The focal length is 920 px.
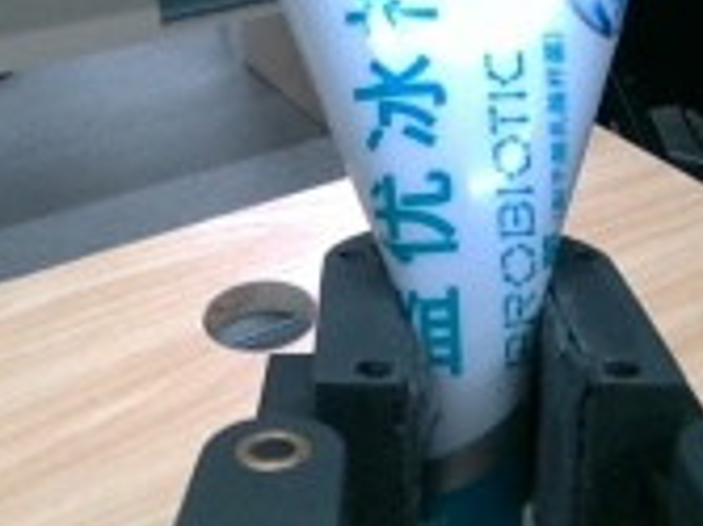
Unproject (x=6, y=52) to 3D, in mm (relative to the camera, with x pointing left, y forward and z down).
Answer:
(508, 1348, -310)

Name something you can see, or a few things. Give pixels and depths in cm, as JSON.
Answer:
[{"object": "tube", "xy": [452, 48], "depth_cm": 7.8}]

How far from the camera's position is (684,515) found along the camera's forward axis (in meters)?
0.07

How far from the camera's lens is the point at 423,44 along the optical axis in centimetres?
7.8

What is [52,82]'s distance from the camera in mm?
2124

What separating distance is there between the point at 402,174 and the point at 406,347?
0.02 m

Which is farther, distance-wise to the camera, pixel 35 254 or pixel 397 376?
pixel 35 254

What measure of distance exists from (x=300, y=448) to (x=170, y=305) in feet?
1.15

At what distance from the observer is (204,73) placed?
2.15m

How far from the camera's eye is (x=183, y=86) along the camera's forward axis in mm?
2091

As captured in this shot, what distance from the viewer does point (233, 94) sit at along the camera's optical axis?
2.04m

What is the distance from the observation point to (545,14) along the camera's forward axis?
0.255ft

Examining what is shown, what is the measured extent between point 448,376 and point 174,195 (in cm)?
164.6

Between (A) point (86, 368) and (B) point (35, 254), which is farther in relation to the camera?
(B) point (35, 254)

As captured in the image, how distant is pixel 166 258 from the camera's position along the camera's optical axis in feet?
1.45

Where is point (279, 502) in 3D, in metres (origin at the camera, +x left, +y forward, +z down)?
(0.005, 0.066, 0.017)

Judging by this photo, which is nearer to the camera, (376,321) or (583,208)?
(376,321)
